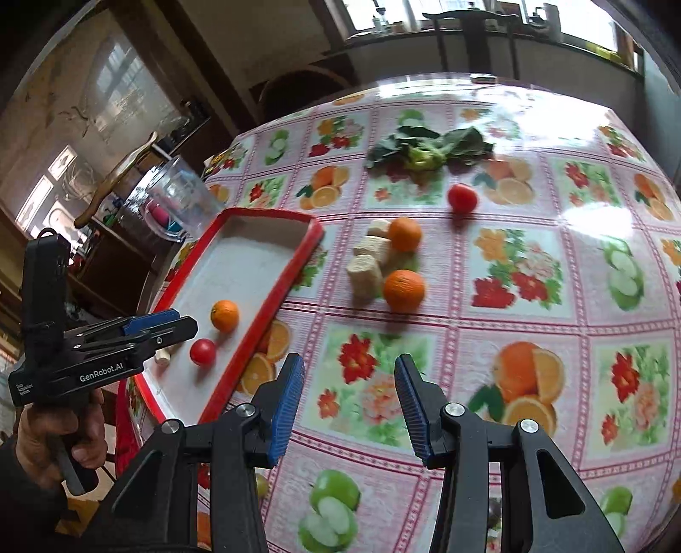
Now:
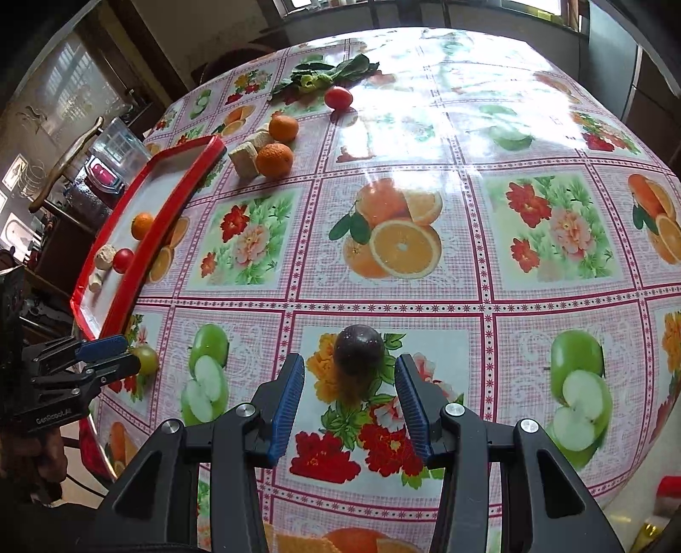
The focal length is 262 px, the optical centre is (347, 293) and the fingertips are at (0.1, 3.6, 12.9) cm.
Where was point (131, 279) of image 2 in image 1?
[222, 389]
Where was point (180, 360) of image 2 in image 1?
[298, 492]
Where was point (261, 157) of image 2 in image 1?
[394, 292]
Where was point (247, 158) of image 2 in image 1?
[369, 279]
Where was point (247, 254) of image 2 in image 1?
[378, 408]
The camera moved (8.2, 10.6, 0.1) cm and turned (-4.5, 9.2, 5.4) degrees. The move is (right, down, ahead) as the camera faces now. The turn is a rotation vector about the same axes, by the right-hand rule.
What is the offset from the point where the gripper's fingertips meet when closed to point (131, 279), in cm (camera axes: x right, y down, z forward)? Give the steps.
In image 1: (222, 389)
Lens distortion: too large to triangulate
Depth by eye ≈ 20.7 cm
Right of the camera ≈ -22.9 cm
Down from the camera ≈ -1.5 cm
Offset = (right, down, depth) - fingertips = (-22.9, -1.5, 20.7) - (0.1, 3.6, 12.9) = (-23.0, -5.1, 7.8) cm
Between the fingers? no
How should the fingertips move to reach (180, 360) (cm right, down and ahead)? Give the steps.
In image 1: (298, 492)
Lens distortion: too large to triangulate
Depth by eye ≈ 17.7 cm
Right of the camera ≈ -13.6 cm
Down from the camera ≈ 5.5 cm
Offset = (right, down, depth) - fingertips = (-13.6, 5.5, 17.7) - (0.1, 3.6, 12.9) = (-13.7, 1.9, 4.8) cm
Between the fingers? no
